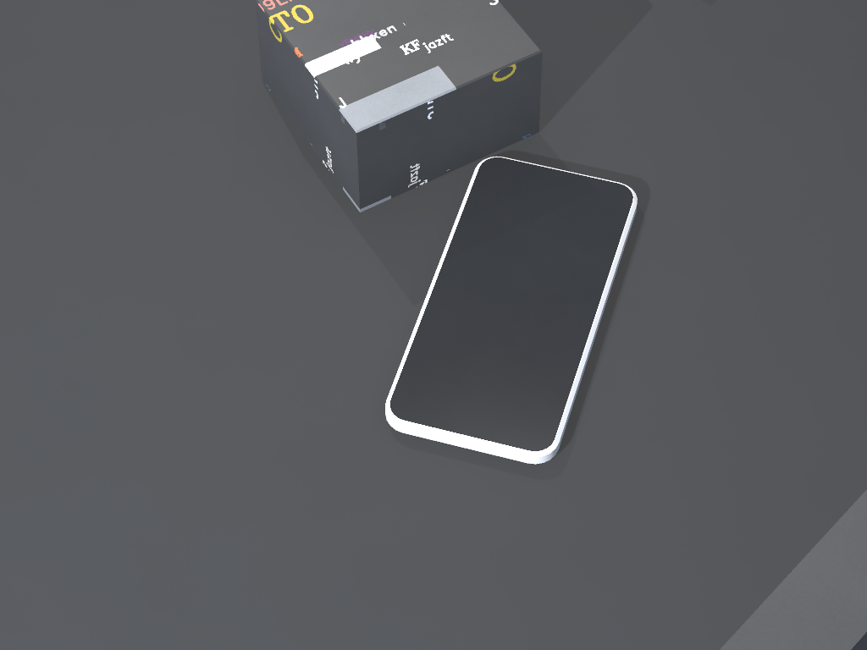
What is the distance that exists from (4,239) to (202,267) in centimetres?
9.2

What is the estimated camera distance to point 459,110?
110.9 cm

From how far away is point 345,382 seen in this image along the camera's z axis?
1.067 m

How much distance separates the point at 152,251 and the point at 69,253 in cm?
3.8

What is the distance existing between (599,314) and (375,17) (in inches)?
6.83

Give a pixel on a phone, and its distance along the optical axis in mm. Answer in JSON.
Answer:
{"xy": [513, 311], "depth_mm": 1080}

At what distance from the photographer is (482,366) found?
41.79 inches

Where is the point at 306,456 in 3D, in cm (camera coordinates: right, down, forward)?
(-5.4, 5.6, 104.3)

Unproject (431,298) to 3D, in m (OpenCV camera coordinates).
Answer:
(-0.001, -0.012, 1.084)

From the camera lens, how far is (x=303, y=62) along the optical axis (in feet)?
3.631

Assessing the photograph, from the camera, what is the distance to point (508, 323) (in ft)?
3.528

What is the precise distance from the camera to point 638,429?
1.051m

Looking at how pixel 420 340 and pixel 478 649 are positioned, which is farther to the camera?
pixel 420 340

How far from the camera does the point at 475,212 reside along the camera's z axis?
1.114 m

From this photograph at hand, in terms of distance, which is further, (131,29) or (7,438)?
(131,29)

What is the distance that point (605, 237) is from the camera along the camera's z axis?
3.624 feet

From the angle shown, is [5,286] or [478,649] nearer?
[478,649]

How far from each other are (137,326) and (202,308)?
30 millimetres
